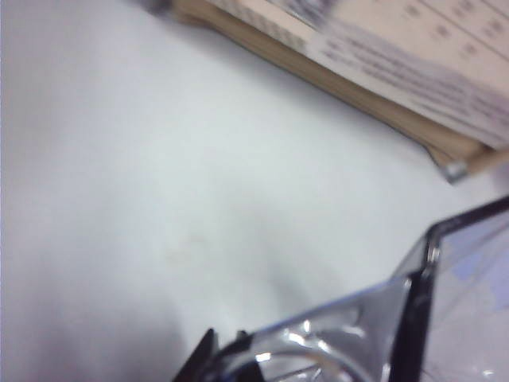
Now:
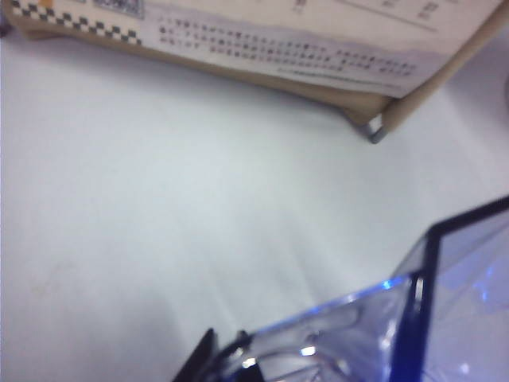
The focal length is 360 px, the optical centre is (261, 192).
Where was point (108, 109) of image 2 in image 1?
[241, 102]
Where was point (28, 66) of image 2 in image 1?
[175, 46]
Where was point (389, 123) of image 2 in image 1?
[474, 169]
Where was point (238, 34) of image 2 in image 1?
[395, 62]
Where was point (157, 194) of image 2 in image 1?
[277, 188]
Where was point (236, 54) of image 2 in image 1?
[382, 79]
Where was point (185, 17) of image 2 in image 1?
[357, 37]
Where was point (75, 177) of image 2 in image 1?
[211, 157]
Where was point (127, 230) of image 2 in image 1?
[252, 215]
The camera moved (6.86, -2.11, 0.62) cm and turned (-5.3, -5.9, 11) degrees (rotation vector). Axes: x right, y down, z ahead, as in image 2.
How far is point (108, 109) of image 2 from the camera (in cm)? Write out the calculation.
In image 1: (241, 102)
Lens distortion: small
Without the rotation = (241, 102) rotated by (5.3, 5.9, -11) degrees = (257, 68)
Parallax in x = 257 - 108 = 149 px
Pixels from centre = 257 - 261 = -4 px
Depth = (focal length * move right - pixels from centre * move ahead) / parallax = (360 * 6.86 - (-4) * 0.62) / 149 = (2469.6 - (-2.48)) / 149 = 2472.08 / 149 = 16.6 cm
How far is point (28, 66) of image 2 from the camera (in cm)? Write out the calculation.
In image 1: (175, 46)
Lens distortion: small
Without the rotation = (175, 46) rotated by (5.3, 5.9, -11) degrees = (181, 26)
Parallax in x = 181 - 28 = 153 px
Pixels from centre = 181 - 261 = -80 px
Depth = (focal length * move right - pixels from centre * move ahead) / parallax = (360 * 6.86 - (-80) * 0.62) / 153 = (2469.6 - (-49.6)) / 153 = 2519.2 / 153 = 16.5 cm
